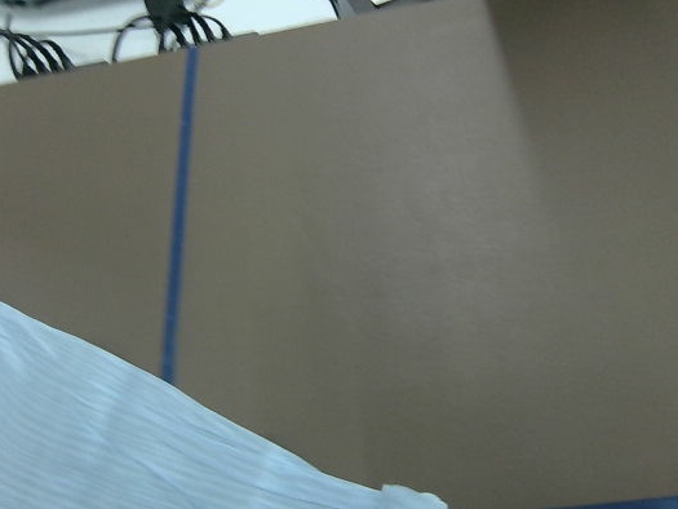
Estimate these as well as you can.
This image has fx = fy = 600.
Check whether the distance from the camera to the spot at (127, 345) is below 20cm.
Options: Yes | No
No
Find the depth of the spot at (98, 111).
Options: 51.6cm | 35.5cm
51.6cm
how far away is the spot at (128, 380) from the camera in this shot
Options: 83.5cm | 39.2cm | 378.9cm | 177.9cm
39.2cm
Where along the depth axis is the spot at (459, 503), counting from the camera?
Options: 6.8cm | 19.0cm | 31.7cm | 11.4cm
31.7cm
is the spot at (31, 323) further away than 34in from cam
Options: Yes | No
No
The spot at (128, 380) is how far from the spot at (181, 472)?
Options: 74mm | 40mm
74mm
